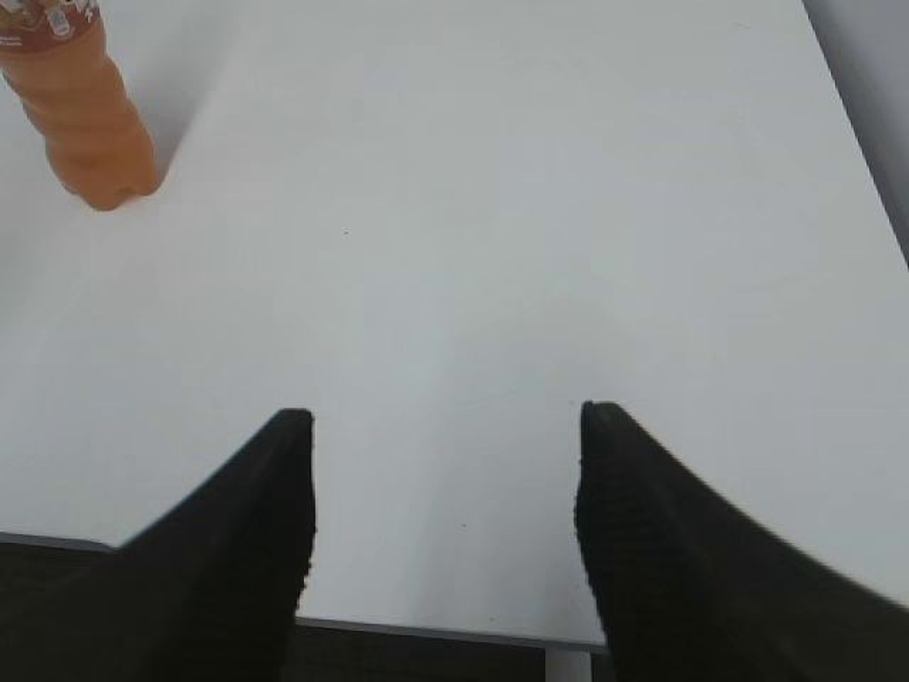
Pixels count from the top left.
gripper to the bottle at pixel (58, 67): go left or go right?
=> Left.
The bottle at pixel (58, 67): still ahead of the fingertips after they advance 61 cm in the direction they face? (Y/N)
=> N.
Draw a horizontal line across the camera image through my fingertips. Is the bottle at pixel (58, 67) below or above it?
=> Above.
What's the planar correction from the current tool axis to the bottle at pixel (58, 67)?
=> 20.3 cm to the left, then 3.8 cm up.
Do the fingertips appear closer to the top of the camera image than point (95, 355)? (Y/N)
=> N.
